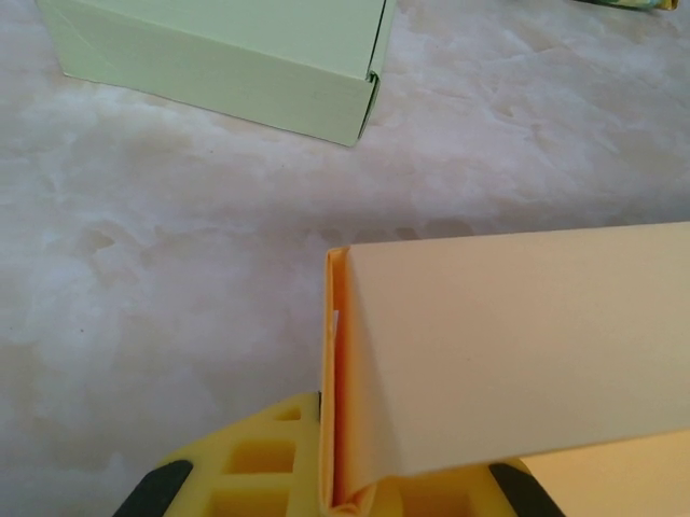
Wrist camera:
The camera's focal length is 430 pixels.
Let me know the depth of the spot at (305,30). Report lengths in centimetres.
19.0 cm
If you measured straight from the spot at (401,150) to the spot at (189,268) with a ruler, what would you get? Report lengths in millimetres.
123 mm
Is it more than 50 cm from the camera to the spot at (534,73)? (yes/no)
no
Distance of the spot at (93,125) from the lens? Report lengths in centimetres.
19.4 cm
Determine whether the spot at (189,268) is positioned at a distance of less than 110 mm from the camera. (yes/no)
no
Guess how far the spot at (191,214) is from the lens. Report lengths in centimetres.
18.3 cm
